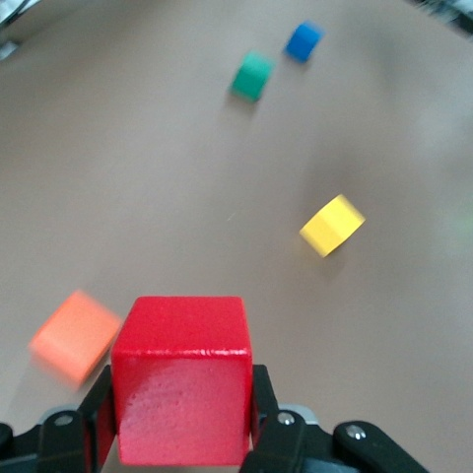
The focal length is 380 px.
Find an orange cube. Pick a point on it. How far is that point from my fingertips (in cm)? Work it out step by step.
Where the fingertips would meet: pixel (184, 385), depth ≈ 16.4 cm
Orange cube: pixel (72, 342), depth ≈ 30.3 cm
Ahead = object depth - fingertip depth = 30.3 - 16.4 = 13.9 cm
Right of the fingertips ≈ -9.8 cm
Down from the fingertips ≈ 1.9 cm
Straight-line distance = √(ahead² + right² + down²) = √(13.9² + (-9.8)² + 1.9²) = 17.1 cm
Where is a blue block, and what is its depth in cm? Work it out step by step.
Position in the image: (308, 33)
Edge pixels: (292, 34), (314, 48)
Apparent size = √((314 - 292)² + (48 - 34)²) = 26 px
Actual size ≈ 5.0 cm
Distance from the camera = focal length × actual size / apparent size = 380 × 5.0 / 26 = 73.1 cm
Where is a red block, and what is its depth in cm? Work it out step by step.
Position in the image: (181, 362)
Edge pixels: (113, 381), (251, 381)
Apparent size = 251 - 113 = 138 px
Actual size ≈ 4.9 cm
Distance from the camera = focal length × actual size / apparent size = 380 × 4.9 / 138 = 13.5 cm
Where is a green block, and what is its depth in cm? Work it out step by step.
Position in the image: (256, 68)
Edge pixels: (238, 69), (266, 82)
Apparent size = √((266 - 238)² + (82 - 69)²) = 31 px
Actual size ≈ 4.8 cm
Distance from the camera = focal length × actual size / apparent size = 380 × 4.8 / 31 = 58.8 cm
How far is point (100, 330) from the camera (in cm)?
31.6
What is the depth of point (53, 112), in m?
0.475
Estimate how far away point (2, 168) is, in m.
0.410
